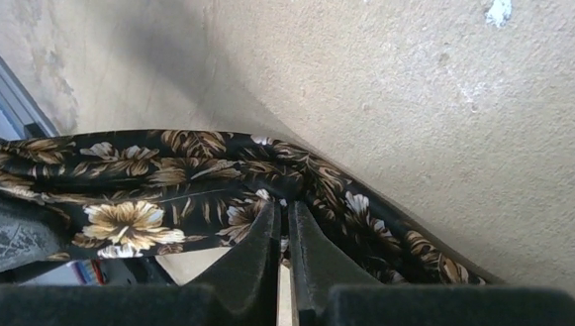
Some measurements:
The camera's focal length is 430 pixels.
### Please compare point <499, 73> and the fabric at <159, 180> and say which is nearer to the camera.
That would be point <499, 73>.

